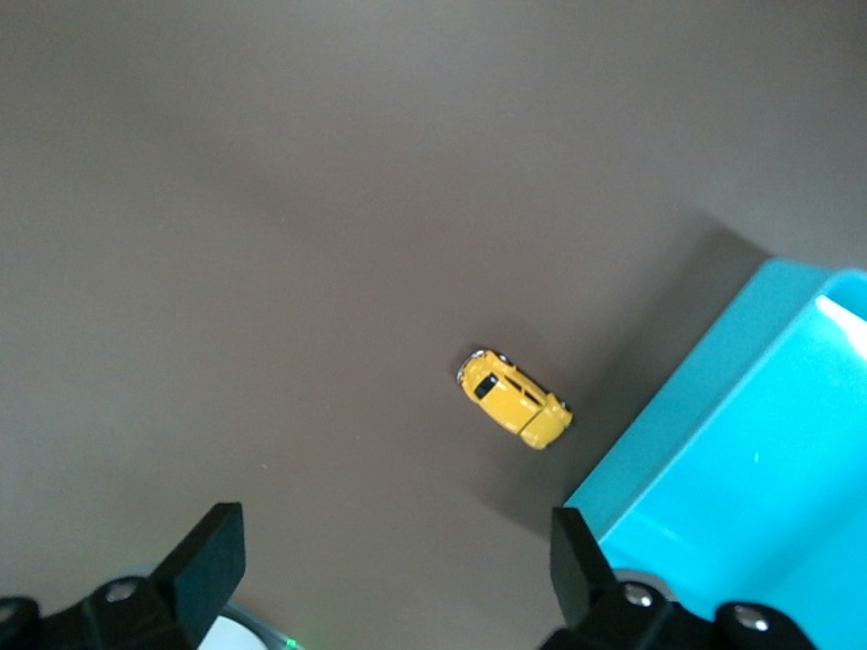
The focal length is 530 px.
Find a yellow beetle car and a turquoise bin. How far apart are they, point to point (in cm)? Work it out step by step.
Yellow beetle car: at (522, 406), depth ≈ 44.6 cm
Turquoise bin: at (729, 494), depth ≈ 47.4 cm
Gap across the image ≈ 21.2 cm
Depth gap = 47.4 − 44.6 = 2.8 cm
Total distance = √(gap across the image² + depth gap²) = √(21.2² + 2.8²) = 21.4 cm
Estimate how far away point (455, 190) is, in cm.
42.8
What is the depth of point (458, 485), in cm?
51.5
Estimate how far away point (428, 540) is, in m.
0.539
